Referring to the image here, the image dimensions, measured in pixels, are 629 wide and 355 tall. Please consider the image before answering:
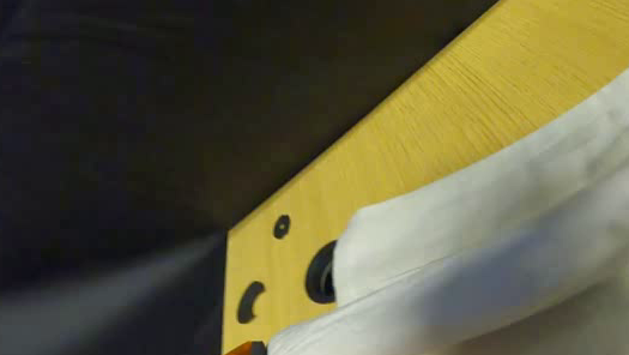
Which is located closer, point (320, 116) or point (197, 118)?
point (197, 118)

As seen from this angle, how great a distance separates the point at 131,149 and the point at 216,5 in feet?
0.472

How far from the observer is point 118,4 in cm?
17.8

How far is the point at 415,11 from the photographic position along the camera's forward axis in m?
0.258

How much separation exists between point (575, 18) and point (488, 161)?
5.92 inches

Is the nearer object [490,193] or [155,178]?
[490,193]

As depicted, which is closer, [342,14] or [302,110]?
[342,14]

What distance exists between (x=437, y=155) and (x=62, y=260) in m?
0.388

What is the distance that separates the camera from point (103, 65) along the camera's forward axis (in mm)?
207

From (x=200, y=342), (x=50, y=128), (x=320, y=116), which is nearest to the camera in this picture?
(x=50, y=128)

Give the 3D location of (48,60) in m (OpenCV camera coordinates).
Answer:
(-0.163, -0.083, 0.186)

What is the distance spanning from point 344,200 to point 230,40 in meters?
0.175

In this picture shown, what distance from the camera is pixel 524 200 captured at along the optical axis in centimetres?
19.9

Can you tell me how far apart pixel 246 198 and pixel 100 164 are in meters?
0.158

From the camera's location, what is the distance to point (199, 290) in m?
0.441

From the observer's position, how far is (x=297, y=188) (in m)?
0.384

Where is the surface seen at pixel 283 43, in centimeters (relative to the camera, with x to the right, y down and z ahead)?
(-2.0, -10.4, 24.7)

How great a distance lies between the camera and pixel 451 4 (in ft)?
0.860

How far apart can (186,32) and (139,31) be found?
0.097 ft

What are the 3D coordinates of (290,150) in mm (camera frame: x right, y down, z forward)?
(-22, -28, 350)

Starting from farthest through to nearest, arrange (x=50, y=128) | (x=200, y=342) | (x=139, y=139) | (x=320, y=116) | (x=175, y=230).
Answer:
1. (x=200, y=342)
2. (x=175, y=230)
3. (x=320, y=116)
4. (x=139, y=139)
5. (x=50, y=128)

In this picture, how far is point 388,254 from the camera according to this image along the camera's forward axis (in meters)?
0.248

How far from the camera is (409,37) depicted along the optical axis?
0.281 meters
